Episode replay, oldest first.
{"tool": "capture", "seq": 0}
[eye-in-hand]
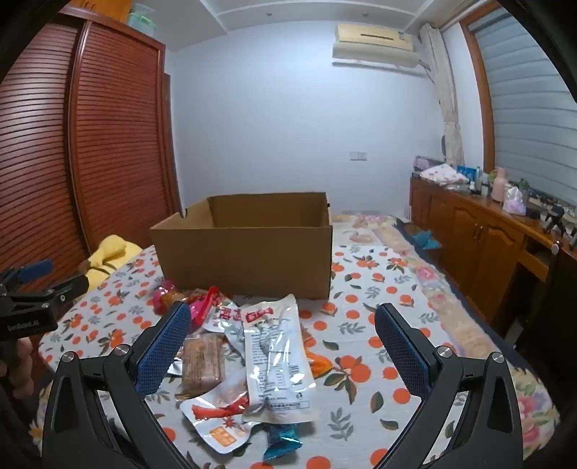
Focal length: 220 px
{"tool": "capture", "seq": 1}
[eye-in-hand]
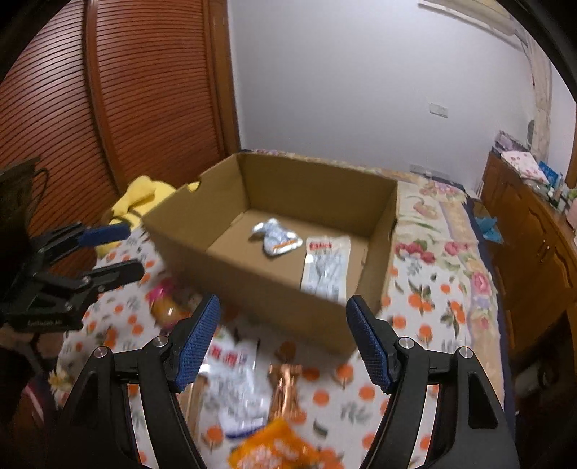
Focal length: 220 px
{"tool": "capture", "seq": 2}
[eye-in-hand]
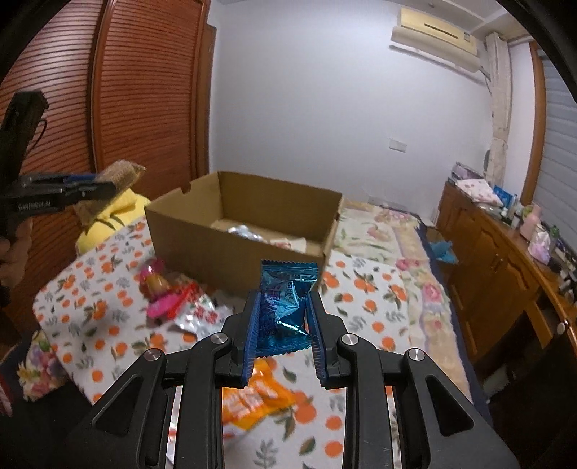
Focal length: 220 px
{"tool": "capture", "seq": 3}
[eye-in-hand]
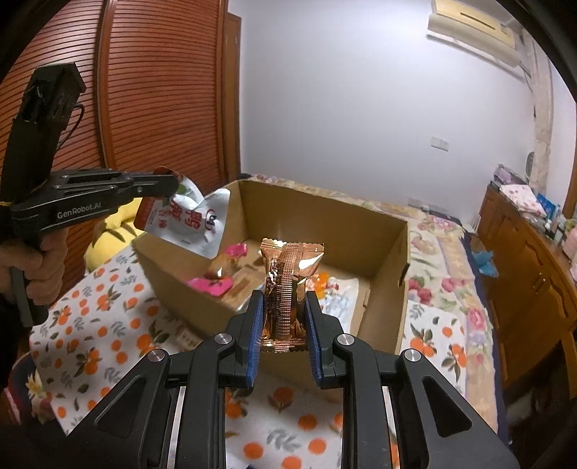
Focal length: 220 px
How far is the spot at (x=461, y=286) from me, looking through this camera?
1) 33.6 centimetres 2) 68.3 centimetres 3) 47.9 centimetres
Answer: 2) 68.3 centimetres
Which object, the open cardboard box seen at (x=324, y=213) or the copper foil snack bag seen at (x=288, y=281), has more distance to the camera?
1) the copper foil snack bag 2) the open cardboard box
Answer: 2) the open cardboard box
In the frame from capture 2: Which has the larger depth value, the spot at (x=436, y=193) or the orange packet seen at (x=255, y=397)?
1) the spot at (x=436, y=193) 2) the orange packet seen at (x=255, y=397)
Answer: 1) the spot at (x=436, y=193)
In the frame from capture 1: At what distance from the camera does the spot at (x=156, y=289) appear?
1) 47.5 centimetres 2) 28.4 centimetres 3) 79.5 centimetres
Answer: 2) 28.4 centimetres
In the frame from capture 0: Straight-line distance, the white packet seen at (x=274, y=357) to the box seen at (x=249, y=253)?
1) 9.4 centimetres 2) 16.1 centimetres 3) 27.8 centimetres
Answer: 2) 16.1 centimetres
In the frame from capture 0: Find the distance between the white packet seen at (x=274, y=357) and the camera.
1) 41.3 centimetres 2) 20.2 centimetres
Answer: 2) 20.2 centimetres
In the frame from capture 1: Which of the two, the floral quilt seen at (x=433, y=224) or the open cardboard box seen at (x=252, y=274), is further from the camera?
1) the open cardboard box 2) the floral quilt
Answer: 2) the floral quilt
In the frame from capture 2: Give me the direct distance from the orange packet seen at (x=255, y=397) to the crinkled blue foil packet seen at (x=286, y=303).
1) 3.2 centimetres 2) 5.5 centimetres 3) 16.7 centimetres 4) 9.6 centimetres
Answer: 3) 16.7 centimetres
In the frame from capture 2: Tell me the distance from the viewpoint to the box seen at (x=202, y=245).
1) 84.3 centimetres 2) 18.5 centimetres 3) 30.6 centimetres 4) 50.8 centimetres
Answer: 3) 30.6 centimetres
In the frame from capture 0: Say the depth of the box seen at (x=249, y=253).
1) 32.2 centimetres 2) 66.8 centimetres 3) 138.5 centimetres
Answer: 1) 32.2 centimetres
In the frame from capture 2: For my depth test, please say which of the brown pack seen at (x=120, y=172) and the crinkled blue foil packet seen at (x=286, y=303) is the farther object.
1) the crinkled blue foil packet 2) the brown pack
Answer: 2) the brown pack
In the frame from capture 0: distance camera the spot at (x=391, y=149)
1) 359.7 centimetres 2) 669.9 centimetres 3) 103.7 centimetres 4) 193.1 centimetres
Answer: 4) 193.1 centimetres
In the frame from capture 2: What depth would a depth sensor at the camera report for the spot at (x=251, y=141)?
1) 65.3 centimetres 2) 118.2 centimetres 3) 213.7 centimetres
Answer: 3) 213.7 centimetres
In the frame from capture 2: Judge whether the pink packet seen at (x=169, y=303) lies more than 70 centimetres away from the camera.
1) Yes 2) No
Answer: 2) No
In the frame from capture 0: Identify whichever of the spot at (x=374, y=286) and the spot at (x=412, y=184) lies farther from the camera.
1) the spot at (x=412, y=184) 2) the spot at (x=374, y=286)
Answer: 1) the spot at (x=412, y=184)
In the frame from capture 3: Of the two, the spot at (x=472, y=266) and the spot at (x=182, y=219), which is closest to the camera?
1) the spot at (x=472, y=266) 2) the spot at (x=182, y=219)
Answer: 2) the spot at (x=182, y=219)
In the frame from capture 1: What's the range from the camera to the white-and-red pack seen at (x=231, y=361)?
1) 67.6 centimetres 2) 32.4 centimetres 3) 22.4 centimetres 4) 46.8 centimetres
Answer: 3) 22.4 centimetres
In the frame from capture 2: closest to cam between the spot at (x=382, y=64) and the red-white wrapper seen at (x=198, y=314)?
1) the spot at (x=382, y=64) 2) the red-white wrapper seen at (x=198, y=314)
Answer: 2) the red-white wrapper seen at (x=198, y=314)
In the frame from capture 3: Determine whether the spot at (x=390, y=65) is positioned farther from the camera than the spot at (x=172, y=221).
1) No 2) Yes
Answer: 2) Yes
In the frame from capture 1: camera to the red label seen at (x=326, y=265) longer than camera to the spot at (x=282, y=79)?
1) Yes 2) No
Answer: 2) No
